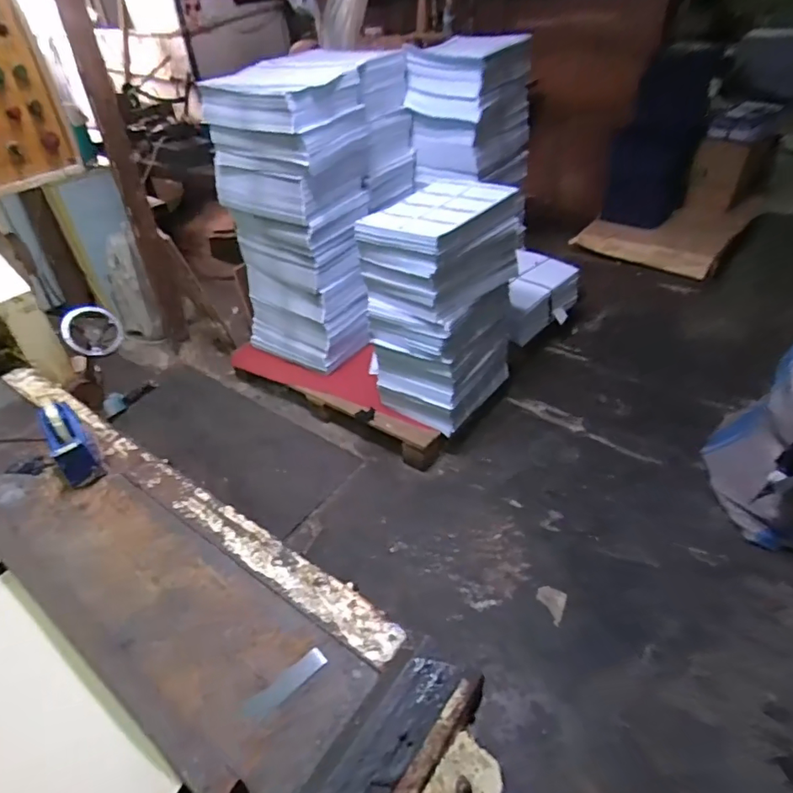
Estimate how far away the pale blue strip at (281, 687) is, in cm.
61.2
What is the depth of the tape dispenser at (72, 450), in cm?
91.5
